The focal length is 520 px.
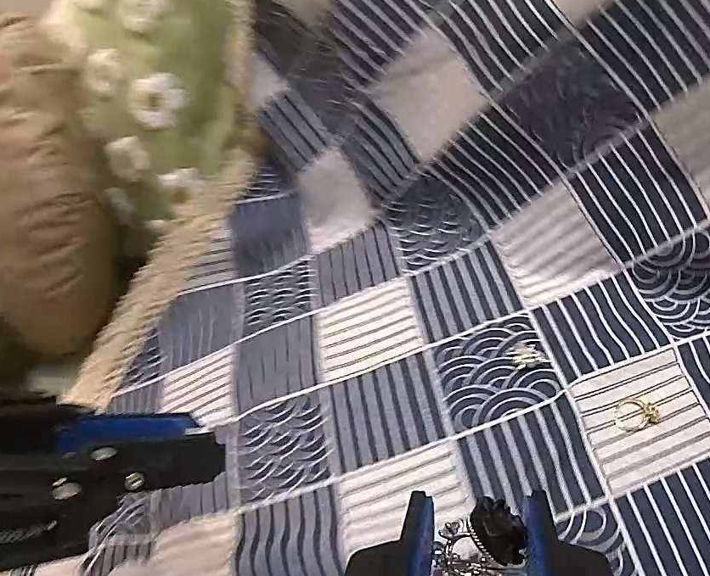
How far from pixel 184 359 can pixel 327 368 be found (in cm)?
14.7

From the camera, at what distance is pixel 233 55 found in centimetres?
42.0

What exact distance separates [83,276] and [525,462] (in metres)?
0.386

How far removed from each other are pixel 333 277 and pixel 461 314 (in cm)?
12.5

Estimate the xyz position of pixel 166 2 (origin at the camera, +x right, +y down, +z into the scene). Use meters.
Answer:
(-0.166, -0.238, 0.368)

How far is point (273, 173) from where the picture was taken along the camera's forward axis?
49.2 cm

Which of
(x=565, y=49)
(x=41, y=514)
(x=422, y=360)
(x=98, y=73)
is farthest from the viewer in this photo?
(x=98, y=73)

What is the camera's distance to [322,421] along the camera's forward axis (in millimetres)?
342

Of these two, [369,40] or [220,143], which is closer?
[369,40]

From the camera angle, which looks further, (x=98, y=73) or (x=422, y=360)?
(x=98, y=73)

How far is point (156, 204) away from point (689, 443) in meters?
0.460

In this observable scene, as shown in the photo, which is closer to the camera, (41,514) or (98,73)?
(41,514)

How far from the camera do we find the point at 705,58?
0.225 m

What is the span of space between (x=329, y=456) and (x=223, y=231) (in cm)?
23.1

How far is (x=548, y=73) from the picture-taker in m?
0.291

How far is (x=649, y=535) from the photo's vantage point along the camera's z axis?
0.213 m

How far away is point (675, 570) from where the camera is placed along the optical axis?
0.195 meters

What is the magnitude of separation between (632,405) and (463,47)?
0.835ft

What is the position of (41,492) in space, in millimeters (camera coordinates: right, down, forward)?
(-88, 49, 115)

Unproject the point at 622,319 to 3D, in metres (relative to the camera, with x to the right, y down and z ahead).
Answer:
(0.172, 0.017, 0.307)

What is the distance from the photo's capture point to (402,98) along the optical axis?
1.218ft

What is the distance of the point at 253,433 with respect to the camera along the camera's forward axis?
355 millimetres

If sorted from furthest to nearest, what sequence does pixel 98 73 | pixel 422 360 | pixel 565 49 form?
pixel 98 73
pixel 422 360
pixel 565 49
